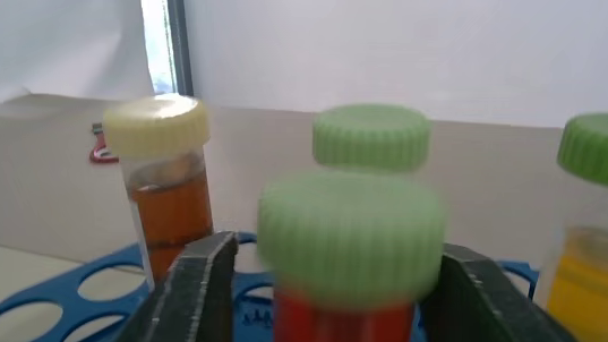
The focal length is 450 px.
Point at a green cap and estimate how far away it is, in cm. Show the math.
Pixel: (354, 239)
Edge pixels: (258, 233), (442, 248)
Apparent size = √((442 - 258)² + (248 - 233)²) = 185 px
Physical size ≈ 3.1 cm
Depth = focal length · physical size / apparent size = 450 · 3.1 / 185 = 7.5 cm
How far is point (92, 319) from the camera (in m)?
0.160
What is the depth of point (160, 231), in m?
0.153
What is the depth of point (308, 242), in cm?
7.1
